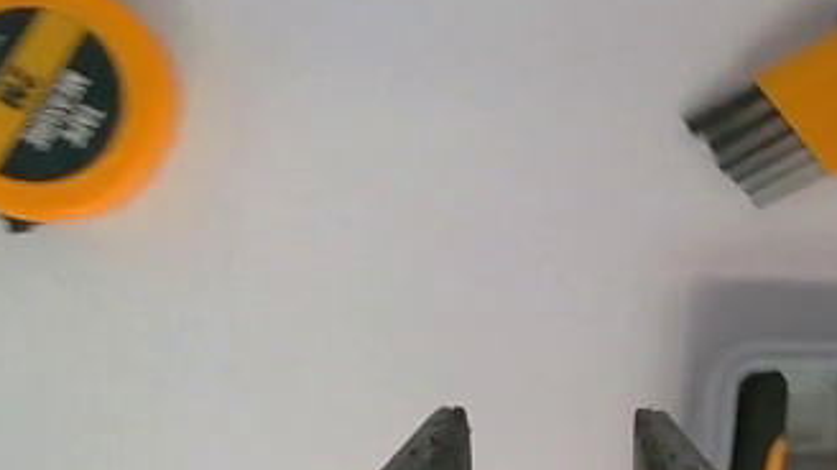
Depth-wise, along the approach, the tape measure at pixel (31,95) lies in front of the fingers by 4.2 inches.
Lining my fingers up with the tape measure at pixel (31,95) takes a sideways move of 4.8 inches to the left.
